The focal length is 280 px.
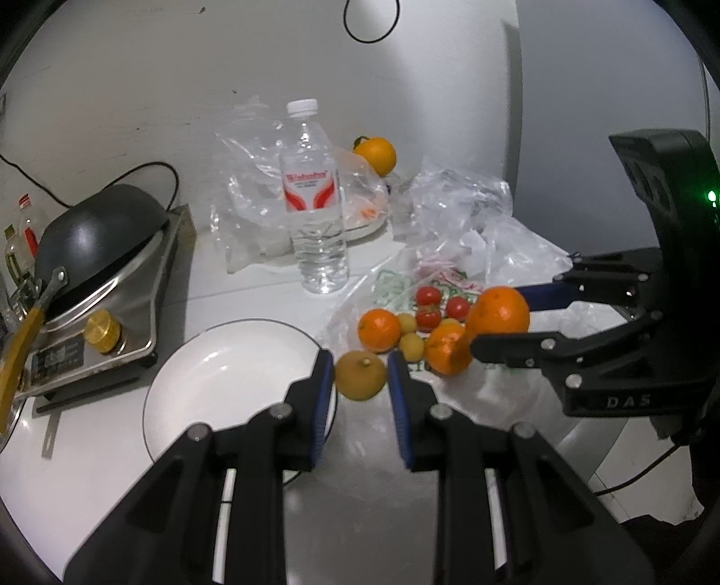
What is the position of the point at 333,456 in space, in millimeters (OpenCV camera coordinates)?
(-18, 122, 176)

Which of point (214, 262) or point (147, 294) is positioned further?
point (214, 262)

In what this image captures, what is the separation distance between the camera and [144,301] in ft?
0.72

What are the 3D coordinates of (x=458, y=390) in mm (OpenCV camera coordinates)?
(88, 87, 218)

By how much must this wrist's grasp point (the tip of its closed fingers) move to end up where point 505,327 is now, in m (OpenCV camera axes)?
(0.082, -0.014, 0.006)

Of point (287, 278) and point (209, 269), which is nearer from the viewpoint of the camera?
point (287, 278)

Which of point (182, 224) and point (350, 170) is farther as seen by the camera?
point (182, 224)

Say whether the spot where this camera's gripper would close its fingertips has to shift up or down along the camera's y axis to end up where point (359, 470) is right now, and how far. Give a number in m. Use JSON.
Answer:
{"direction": "down", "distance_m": 0.094}

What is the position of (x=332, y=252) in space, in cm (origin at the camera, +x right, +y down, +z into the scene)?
(-2.9, -4.5, 31.6)

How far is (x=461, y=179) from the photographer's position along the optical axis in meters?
0.30

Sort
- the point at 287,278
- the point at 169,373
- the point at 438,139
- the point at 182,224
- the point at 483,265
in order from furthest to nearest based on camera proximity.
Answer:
the point at 438,139
the point at 182,224
the point at 287,278
the point at 483,265
the point at 169,373

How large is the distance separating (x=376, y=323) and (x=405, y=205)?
7.79 inches

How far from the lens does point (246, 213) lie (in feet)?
1.09

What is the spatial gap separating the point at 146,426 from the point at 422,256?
32.5cm

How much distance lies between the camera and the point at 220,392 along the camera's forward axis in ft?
0.72

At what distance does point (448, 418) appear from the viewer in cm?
7.3

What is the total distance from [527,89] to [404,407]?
0.73 meters

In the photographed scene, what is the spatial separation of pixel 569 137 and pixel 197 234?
878 mm

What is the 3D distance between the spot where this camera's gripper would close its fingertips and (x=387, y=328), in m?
0.11

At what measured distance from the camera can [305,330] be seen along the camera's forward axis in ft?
0.96

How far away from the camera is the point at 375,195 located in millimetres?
428

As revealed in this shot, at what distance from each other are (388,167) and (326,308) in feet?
1.24

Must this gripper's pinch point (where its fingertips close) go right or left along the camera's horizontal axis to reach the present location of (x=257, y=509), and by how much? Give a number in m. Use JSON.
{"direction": "left", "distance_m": 0.021}

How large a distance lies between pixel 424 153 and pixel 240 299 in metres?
0.62

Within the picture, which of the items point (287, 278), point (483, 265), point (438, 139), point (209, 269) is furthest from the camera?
point (438, 139)

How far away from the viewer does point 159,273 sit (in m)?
0.26

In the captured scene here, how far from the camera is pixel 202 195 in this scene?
0.52 meters
